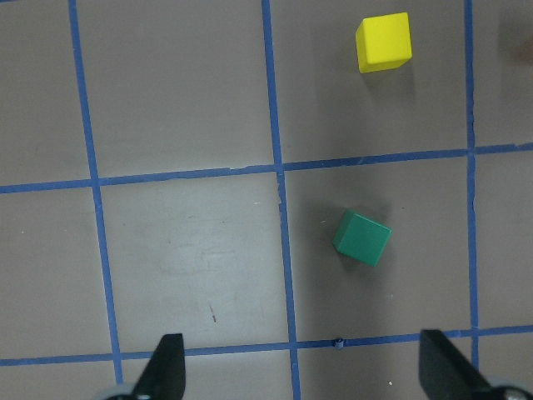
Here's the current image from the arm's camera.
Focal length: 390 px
[request] Is the gripper going to be short of the yellow block seen at (x=384, y=42) even after moving 140 millimetres in the direction it points? Write 1 for yes and 0 for no.
[reply] 1
[request] Is the yellow block seen at (x=384, y=42) rightward of where the gripper currently is? Write 1 for yes and 0 for no.
[reply] 1
[request] Which way, up or down in the wrist camera picture, should the jaws move so they point straight at the yellow block seen at (x=384, y=42)? Answer in a sentence.
[reply] In the camera picture, the jaws need to travel toward the yellow block seen at (x=384, y=42) by going up.
[request] What is the lateral distance, with direction, from the gripper tips to the green block seen at (x=362, y=237), in mm? Answer in a sentence.
[reply] The horizontal offset in the image from the tool tip to the green block seen at (x=362, y=237) is 94 millimetres to the right.
